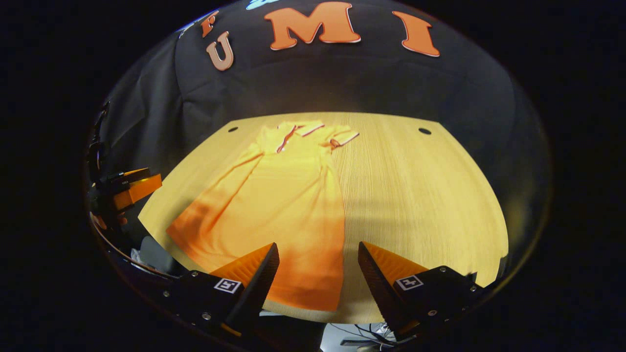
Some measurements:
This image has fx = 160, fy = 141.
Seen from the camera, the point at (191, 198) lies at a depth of 12.7 inches.
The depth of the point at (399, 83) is 17.4 inches.
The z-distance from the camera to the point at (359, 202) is 10.8 inches.
